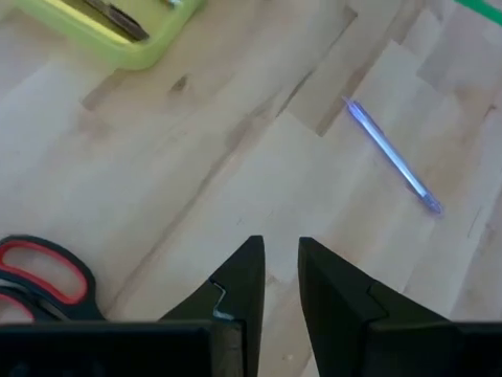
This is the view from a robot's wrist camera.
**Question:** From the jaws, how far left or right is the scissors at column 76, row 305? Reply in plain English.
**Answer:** Laterally, the scissors at column 76, row 305 lies away from the gripper tips by 12.5 centimeters to the left.

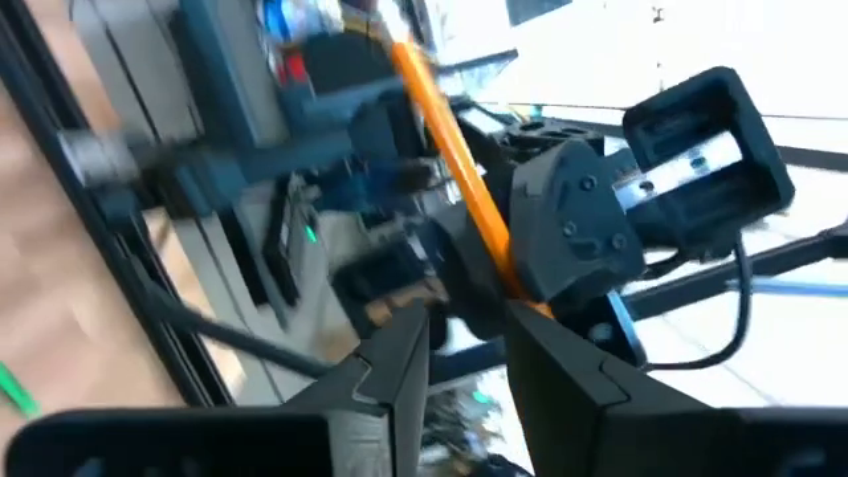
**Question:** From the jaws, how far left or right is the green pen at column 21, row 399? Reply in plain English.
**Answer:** Laterally, the green pen at column 21, row 399 lies away from the gripper tips by 35.3 centimeters to the left.

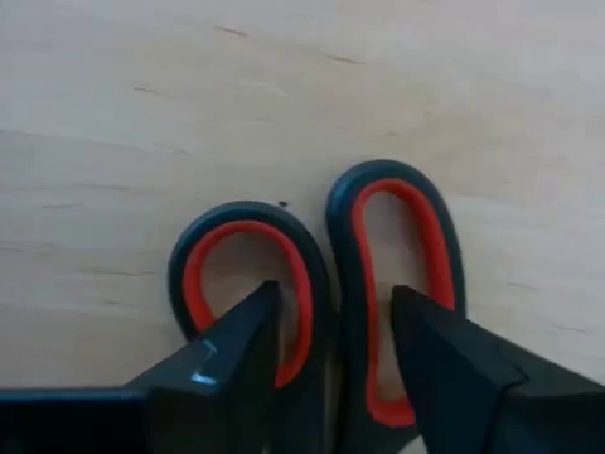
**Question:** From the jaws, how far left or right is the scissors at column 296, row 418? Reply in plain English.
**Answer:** Laterally, the scissors at column 296, row 418 lies away from the gripper tips by 1.0 centimeters to the left.

